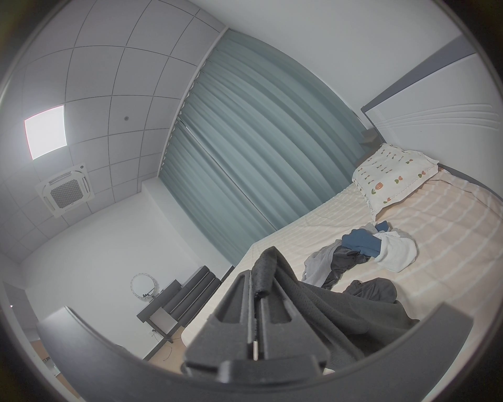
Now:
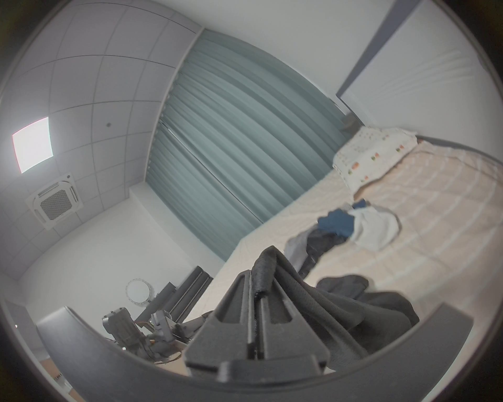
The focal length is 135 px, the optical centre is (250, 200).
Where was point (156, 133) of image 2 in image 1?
[173, 131]
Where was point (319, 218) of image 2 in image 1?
[343, 235]
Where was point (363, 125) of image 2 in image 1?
[385, 142]
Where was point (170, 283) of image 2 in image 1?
[176, 281]
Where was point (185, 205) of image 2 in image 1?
[197, 204]
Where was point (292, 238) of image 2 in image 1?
[316, 253]
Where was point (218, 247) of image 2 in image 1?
[226, 249]
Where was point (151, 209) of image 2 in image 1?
[163, 205]
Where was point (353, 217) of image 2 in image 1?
[379, 240]
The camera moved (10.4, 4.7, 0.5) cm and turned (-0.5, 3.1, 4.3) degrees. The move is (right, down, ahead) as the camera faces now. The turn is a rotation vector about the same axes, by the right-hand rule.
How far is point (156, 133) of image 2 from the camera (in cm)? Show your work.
In image 1: (173, 131)
Lens distortion: too large to triangulate
Estimated depth ≈ 208.1 cm
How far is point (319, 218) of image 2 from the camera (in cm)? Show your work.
In image 1: (343, 235)
Lens distortion: too large to triangulate
Estimated depth ≈ 54.7 cm
